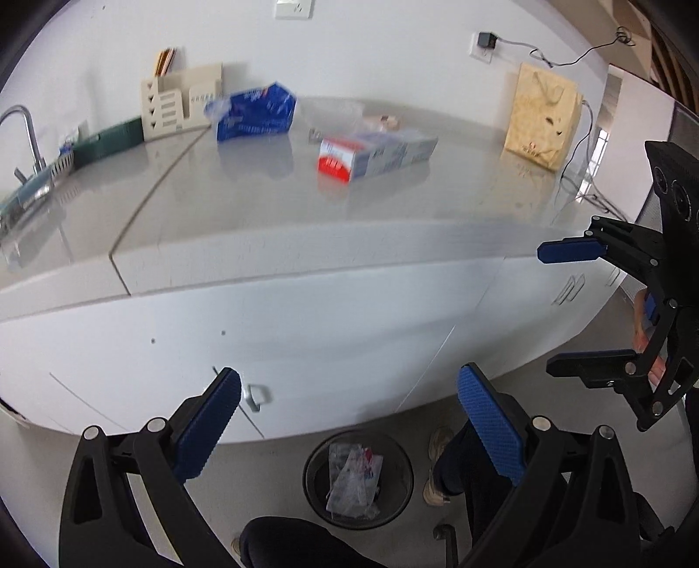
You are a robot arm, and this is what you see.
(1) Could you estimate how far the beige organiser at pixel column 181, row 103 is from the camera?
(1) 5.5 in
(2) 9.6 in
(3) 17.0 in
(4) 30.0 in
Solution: 3
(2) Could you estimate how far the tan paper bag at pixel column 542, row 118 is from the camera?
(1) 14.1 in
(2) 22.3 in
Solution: 2
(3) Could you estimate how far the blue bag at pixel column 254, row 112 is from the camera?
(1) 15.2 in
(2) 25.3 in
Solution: 1
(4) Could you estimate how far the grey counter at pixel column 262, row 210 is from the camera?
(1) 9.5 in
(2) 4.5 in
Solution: 1
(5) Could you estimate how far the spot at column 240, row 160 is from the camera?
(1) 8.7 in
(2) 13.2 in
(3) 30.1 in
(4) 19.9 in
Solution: 2
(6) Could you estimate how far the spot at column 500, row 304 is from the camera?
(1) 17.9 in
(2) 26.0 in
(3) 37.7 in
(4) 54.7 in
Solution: 1
